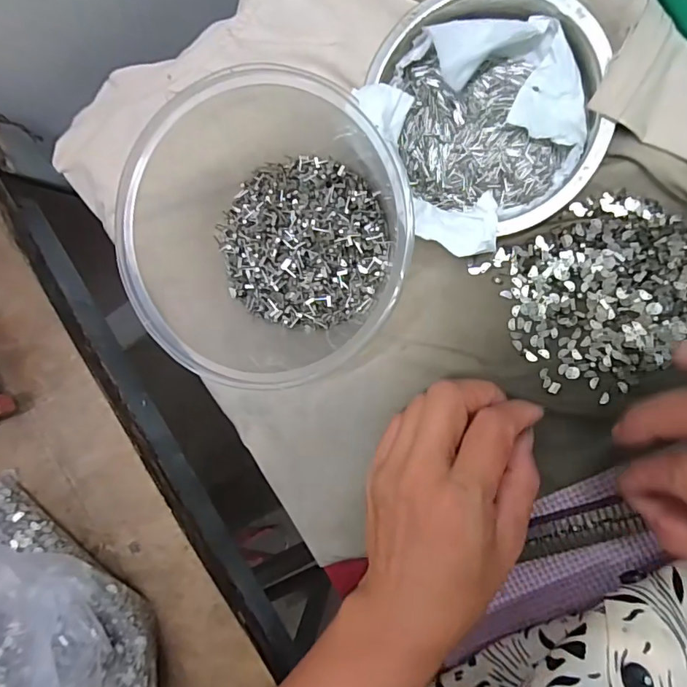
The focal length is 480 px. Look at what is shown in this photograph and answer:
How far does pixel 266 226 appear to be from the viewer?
0.899ft

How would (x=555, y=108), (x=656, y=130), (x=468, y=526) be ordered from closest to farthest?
(x=468, y=526), (x=656, y=130), (x=555, y=108)

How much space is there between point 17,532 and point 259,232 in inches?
9.08

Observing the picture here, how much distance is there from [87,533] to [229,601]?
0.100 metres

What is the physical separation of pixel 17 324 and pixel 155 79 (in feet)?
0.580

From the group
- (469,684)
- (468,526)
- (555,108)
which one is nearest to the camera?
(468,526)

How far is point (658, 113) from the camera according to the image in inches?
8.34

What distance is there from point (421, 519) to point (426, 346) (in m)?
0.100

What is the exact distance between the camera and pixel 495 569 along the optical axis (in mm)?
209

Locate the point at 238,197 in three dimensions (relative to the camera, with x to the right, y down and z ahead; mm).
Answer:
(-62, -88, 287)

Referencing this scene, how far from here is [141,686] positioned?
0.284 meters

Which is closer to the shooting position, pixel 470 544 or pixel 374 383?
pixel 470 544

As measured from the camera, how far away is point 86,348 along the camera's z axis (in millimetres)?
307

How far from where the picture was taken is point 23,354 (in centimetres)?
30.9

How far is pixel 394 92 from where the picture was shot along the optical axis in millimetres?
242

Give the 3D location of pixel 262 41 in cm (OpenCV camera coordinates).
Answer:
(-4.8, -18.2, 28.3)

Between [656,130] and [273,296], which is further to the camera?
[273,296]

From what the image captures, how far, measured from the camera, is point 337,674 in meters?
0.231

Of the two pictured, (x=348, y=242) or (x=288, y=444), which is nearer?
(x=348, y=242)

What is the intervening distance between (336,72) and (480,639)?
0.340 meters

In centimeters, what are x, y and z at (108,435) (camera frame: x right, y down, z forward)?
(-14.1, 5.5, 29.9)

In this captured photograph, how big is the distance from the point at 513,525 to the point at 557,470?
61mm

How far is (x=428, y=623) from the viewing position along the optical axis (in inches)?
8.27
